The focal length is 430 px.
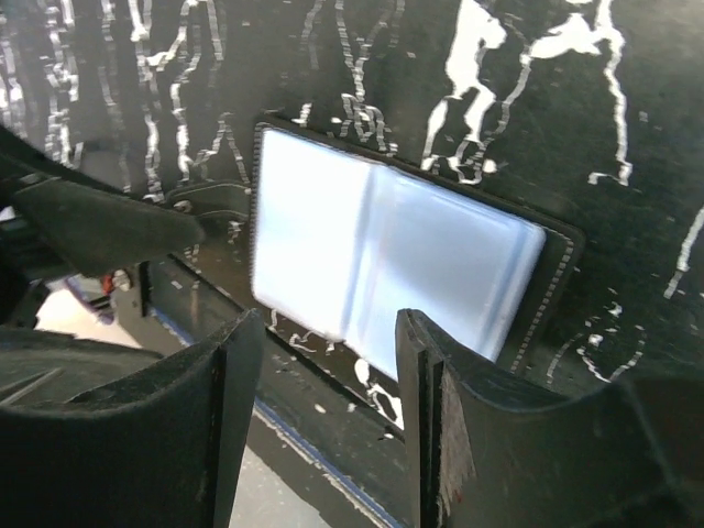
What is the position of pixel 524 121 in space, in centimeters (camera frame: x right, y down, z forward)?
(5.8, -4.9, 14.5)

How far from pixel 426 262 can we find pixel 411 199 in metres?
0.026

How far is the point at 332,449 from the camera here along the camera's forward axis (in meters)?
0.279

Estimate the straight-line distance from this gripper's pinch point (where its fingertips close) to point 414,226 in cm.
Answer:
5.4

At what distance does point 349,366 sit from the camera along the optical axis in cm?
23.9

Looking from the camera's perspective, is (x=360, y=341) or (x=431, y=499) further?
(x=360, y=341)

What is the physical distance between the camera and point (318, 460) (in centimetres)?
28.6

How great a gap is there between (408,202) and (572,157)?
60mm

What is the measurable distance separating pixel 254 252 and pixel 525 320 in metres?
0.143

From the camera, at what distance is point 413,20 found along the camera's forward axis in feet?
0.512

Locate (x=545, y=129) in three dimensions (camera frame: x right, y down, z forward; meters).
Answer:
(0.063, -0.046, 0.142)

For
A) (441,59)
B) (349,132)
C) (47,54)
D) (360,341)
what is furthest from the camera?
(47,54)

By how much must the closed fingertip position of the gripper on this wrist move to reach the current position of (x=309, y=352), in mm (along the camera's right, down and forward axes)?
(-17, 33, 107)

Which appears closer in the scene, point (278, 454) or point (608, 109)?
point (608, 109)

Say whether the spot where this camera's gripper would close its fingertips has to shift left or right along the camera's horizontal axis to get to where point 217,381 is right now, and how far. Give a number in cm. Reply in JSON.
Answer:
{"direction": "left", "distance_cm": 2.3}

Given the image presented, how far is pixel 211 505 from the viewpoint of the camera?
9.6 cm

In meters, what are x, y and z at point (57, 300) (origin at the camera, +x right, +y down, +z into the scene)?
(-0.355, 0.039, 0.515)

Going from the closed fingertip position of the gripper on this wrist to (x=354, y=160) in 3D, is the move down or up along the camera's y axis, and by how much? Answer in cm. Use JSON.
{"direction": "up", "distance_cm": 6.3}

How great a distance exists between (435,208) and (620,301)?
7.2 cm

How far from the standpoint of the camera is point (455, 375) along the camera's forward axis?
0.088 meters

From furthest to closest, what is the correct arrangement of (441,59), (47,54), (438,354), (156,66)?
1. (47,54)
2. (156,66)
3. (441,59)
4. (438,354)

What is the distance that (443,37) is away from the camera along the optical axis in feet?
0.497

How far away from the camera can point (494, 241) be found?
0.511ft

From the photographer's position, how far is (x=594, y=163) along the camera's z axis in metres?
0.136

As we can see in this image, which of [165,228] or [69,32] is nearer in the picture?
[165,228]

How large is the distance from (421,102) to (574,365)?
115mm

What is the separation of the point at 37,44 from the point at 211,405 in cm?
38.3
